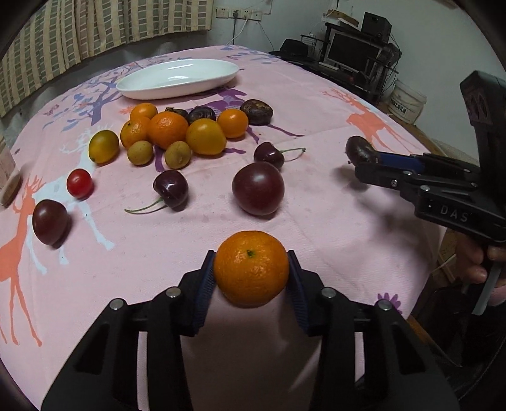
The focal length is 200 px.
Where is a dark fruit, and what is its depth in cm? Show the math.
Position in the image: (257, 184)
Opposite edges: (247, 165), (271, 213)
Span in the image = √((271 - 247)² + (213 - 165)²) = 54 px
Physical span ≈ 3.8 cm
Depth = focal length × physical span / span in the image = 200 × 3.8 / 54 = 14.1 cm
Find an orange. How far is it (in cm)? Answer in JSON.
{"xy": [252, 267], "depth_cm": 9.3}
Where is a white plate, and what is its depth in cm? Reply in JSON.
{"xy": [180, 77], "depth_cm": 34.6}
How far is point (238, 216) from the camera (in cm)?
15.0
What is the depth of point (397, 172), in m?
0.111
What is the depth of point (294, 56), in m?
0.997
